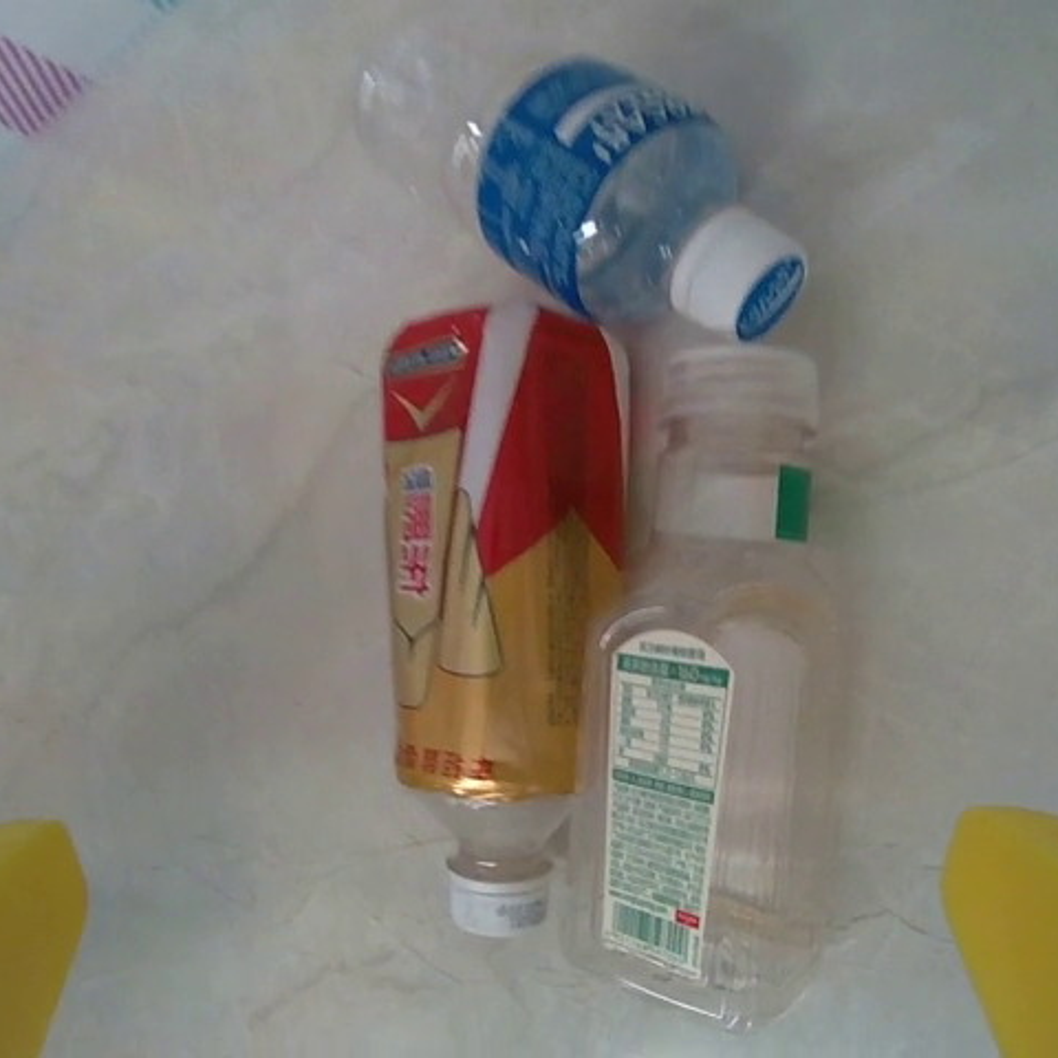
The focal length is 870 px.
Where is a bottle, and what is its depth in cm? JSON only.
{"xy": [704, 816], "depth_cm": 19.6}
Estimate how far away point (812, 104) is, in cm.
25.2
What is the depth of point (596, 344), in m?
0.25
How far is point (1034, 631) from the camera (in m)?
0.21
